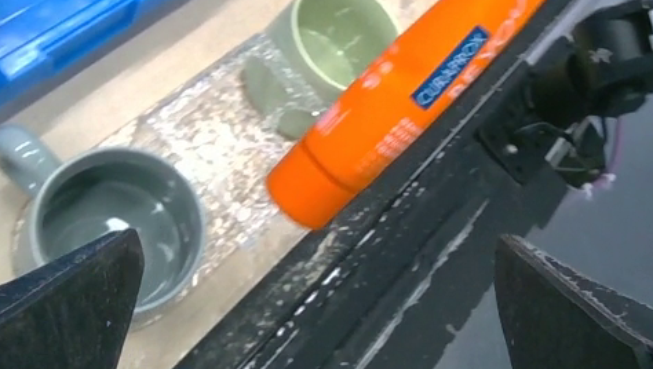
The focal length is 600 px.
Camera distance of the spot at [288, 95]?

The z-distance from the camera to the spot at [288, 95] is 0.399 m.

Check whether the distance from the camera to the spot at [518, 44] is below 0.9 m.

yes

